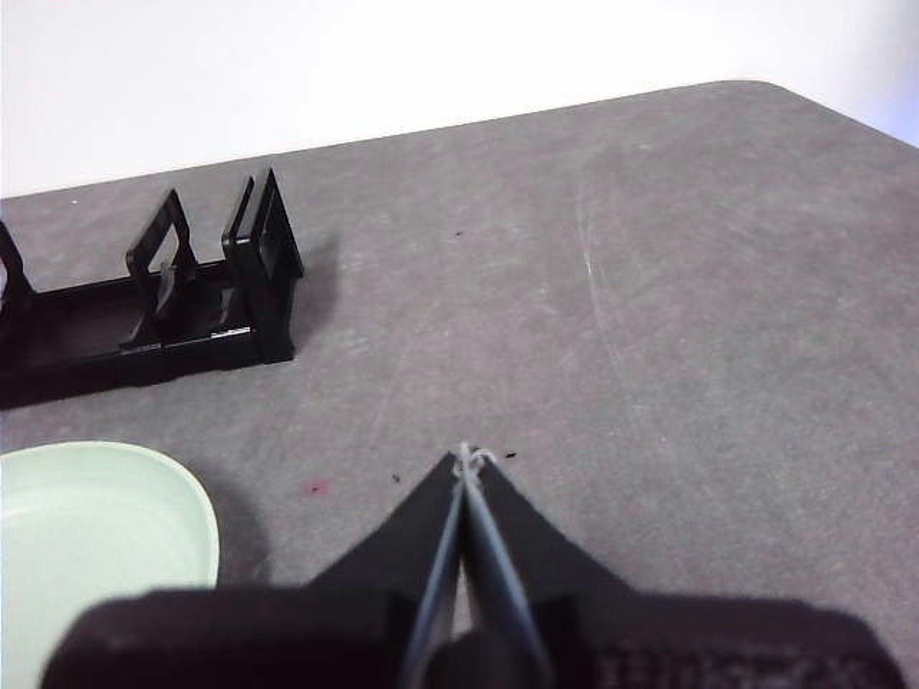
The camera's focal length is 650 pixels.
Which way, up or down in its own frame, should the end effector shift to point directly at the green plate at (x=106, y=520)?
down
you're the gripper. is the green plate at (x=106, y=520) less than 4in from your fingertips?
no
